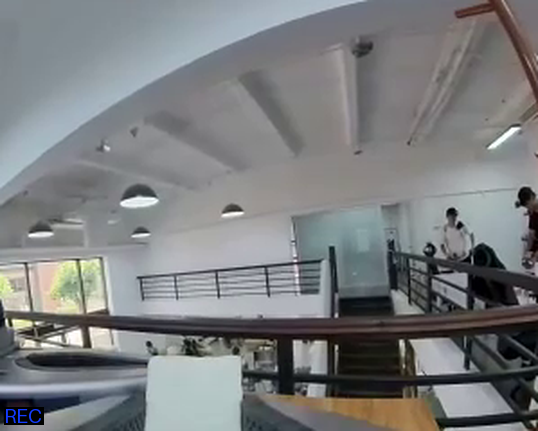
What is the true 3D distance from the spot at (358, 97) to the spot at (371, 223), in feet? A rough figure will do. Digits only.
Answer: 10
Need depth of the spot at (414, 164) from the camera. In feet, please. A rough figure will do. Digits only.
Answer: 20
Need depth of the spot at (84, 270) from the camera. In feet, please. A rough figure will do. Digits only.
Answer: 19
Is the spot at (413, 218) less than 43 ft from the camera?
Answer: yes
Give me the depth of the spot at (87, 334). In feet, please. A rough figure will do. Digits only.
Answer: 4
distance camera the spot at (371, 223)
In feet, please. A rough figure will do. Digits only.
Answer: 22
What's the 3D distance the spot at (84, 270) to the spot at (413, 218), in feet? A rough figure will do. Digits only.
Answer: 27
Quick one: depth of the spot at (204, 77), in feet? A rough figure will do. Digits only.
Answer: 4
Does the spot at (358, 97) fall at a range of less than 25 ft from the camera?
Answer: yes
